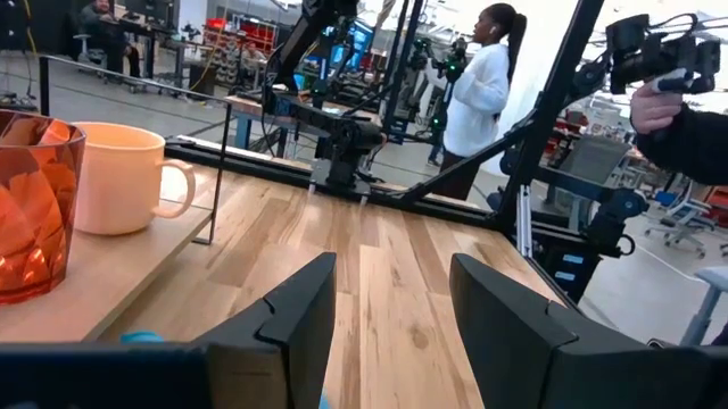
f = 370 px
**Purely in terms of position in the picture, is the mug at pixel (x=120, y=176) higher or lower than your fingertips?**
higher

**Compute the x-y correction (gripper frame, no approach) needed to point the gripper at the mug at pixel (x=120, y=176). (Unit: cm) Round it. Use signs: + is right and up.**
[-23, -3]

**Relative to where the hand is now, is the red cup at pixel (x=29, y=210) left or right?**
left

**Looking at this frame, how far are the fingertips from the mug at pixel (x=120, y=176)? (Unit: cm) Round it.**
31

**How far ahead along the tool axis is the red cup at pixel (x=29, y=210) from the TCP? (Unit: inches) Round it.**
5

